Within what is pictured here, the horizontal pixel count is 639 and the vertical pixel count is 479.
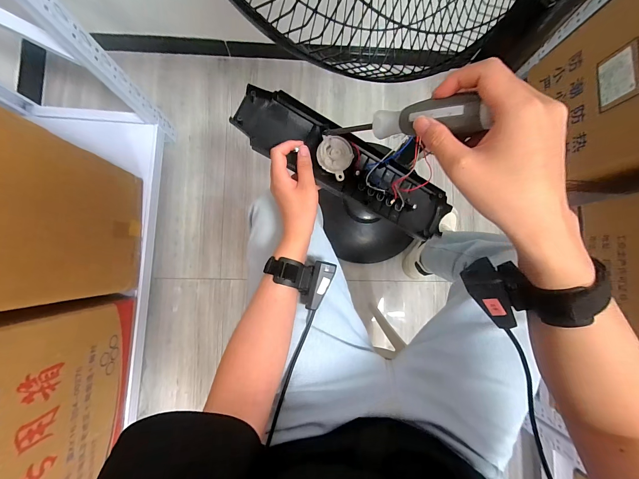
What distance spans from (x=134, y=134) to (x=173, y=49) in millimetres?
369

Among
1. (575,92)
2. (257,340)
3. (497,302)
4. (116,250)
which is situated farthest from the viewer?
(575,92)

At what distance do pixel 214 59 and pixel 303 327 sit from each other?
105.2 centimetres

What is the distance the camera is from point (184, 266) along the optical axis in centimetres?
100.3

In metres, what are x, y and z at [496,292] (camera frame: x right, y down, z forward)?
(0.158, 0.047, 0.260)

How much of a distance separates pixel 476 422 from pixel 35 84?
1.50m

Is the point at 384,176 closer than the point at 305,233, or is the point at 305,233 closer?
the point at 305,233

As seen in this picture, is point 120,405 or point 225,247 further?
point 225,247

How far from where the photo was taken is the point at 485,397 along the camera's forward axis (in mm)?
433

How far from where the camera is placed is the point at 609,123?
74.5 centimetres

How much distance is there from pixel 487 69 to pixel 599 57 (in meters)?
0.91

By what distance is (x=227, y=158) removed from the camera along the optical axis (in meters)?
1.01

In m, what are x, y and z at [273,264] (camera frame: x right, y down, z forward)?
(-0.061, 0.033, 0.388)

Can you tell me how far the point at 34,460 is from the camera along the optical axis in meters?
0.52

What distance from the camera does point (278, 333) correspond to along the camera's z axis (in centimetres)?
37.3

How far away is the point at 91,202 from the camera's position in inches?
25.50

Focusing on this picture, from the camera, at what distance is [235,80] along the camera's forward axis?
104.9 cm

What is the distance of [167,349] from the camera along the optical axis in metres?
0.96

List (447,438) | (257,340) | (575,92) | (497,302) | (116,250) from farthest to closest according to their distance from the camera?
(575,92) → (116,250) → (447,438) → (257,340) → (497,302)

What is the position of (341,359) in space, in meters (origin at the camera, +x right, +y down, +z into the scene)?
(0.033, 0.180, 0.435)

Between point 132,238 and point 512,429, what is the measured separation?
906mm

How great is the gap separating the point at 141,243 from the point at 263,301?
622 mm

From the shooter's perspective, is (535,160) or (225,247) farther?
(225,247)
